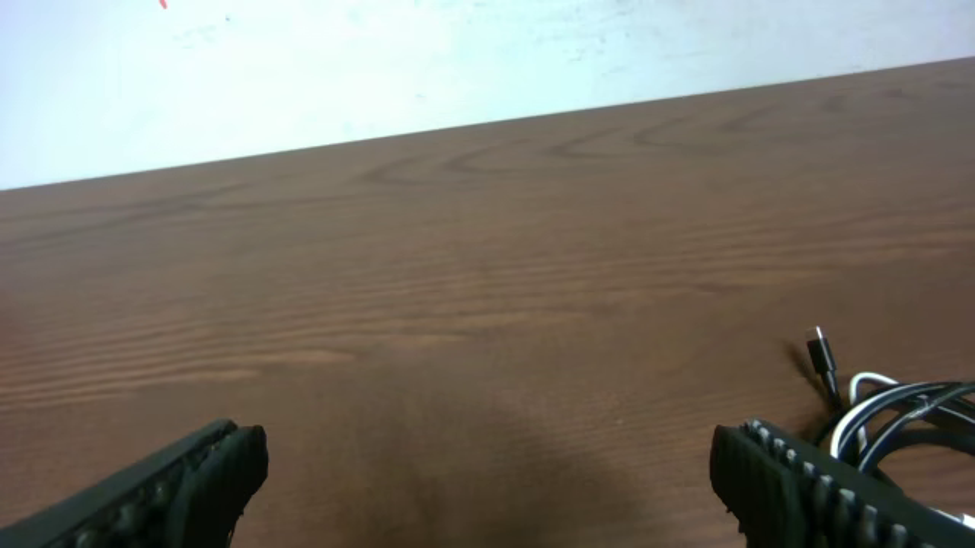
| the wooden side board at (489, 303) depth along approach from the jaw tips | 24.1 cm |
